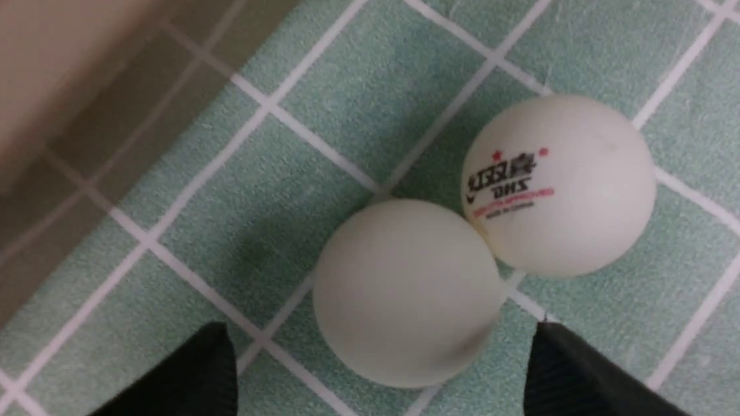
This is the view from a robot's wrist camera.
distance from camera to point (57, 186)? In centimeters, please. about 11.6 cm
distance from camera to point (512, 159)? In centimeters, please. about 11.5 cm
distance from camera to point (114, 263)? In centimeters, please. about 14.9 cm
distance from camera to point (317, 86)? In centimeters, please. about 15.9 cm
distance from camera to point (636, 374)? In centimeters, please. about 13.8 cm
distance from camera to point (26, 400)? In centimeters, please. about 14.2 cm
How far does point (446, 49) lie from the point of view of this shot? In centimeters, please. about 16.0 cm
